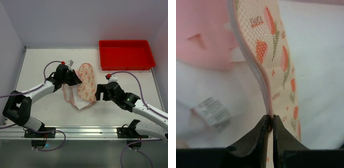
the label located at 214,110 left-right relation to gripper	Left.
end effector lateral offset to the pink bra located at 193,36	104 mm left.
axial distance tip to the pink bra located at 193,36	99 mm.
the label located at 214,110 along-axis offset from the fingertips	43 mm.
